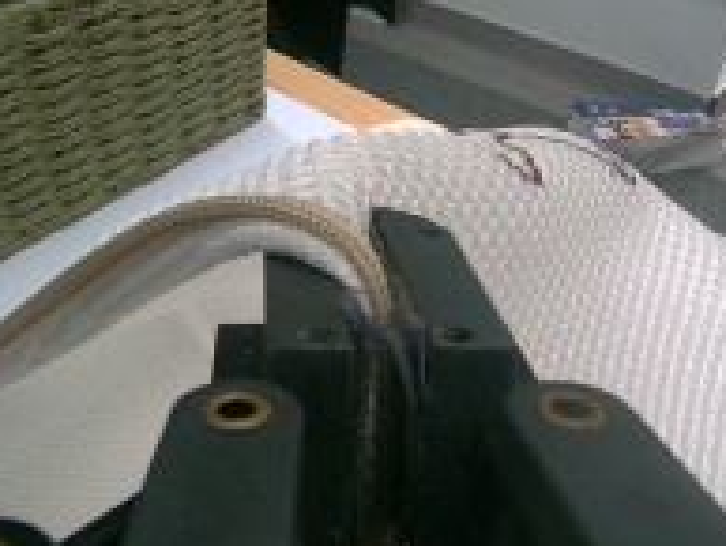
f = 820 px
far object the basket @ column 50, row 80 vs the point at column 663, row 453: The basket @ column 50, row 80
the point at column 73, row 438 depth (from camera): 0.24 metres
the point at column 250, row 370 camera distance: 0.08 metres
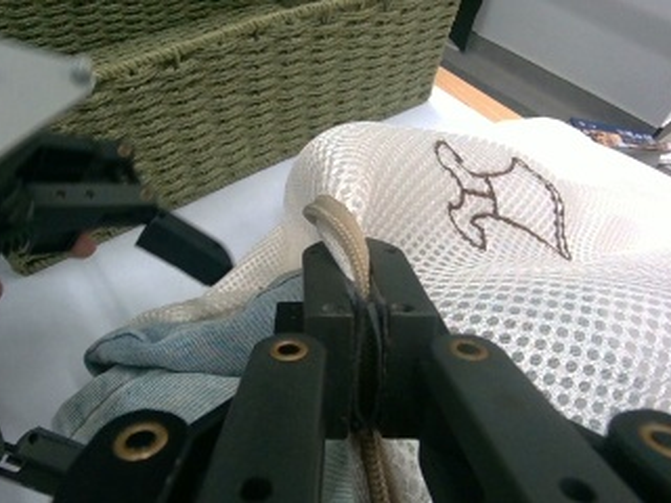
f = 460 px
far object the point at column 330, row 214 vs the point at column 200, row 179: The point at column 200, row 179
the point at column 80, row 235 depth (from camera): 0.17 metres
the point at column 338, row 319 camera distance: 0.08 metres
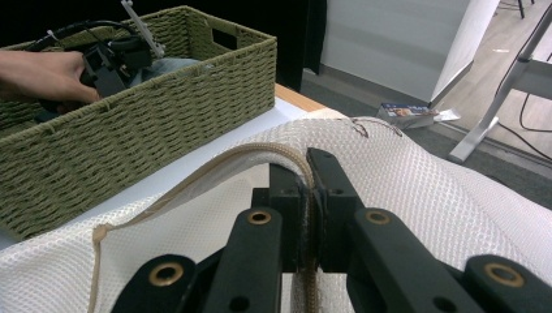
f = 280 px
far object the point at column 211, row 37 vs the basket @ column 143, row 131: The point at column 211, row 37
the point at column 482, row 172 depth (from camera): 1.25 metres
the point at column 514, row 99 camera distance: 1.63 metres
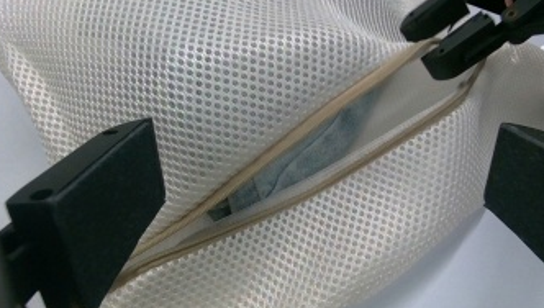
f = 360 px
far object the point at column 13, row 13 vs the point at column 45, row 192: The point at column 13, row 13
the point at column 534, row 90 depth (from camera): 0.25 metres
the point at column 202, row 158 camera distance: 0.17 metres
